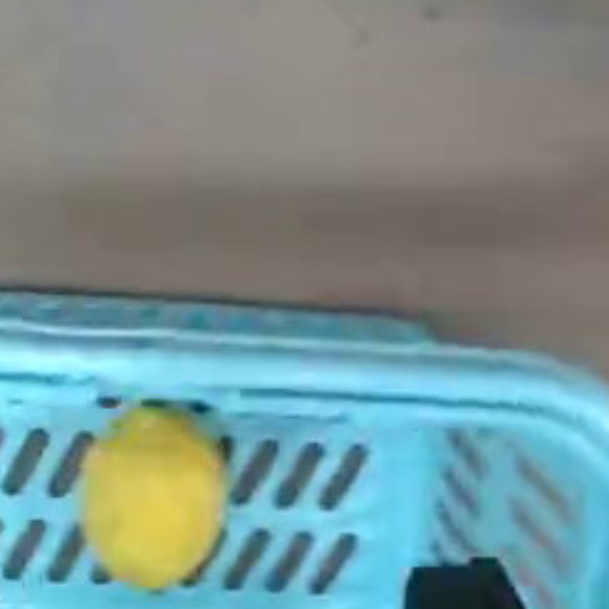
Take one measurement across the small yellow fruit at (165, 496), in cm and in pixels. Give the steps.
True span: about 6.5 cm
Opposite edges: (77, 496), (226, 496)
Span in pixels = 226 - 77 = 149 px
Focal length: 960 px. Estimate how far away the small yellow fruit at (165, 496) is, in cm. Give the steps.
Depth = focal length * true span / span in pixels = 960 * 6.5 / 149 = 41.9 cm
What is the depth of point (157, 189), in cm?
43.5
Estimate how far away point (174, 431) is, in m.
0.413
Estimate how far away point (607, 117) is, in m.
0.437
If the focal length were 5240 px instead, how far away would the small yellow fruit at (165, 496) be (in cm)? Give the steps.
Depth = focal length * true span / span in pixels = 5240 * 6.5 / 149 = 228.6 cm
